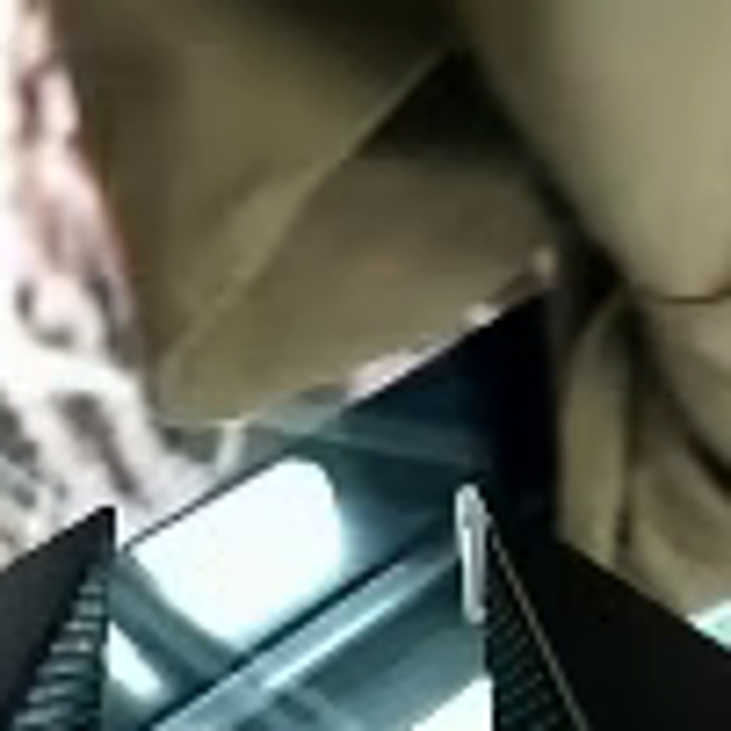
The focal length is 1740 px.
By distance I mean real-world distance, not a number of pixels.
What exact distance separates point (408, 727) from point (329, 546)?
4.8 cm

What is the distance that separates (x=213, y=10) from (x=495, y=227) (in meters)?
0.090

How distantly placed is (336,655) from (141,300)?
0.100 meters

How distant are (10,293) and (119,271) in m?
0.022

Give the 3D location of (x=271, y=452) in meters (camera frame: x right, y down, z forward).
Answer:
(-0.019, 0.018, 0.352)

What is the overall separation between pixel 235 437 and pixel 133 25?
0.089 m

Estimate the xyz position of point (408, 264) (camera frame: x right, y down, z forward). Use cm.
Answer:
(0.9, -2.1, 35.5)

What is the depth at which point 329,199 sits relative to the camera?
33.8cm

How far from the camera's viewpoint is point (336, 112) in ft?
1.024

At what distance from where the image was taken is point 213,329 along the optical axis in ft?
1.079

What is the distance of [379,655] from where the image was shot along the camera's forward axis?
38.2 cm

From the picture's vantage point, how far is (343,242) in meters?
0.345

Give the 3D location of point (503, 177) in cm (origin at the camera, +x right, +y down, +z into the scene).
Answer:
(2.8, -3.9, 35.8)

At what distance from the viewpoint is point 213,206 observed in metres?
0.311

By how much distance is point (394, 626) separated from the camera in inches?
15.12

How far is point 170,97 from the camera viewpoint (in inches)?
11.89

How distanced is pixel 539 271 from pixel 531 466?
50 mm

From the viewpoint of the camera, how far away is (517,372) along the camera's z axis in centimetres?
39.1
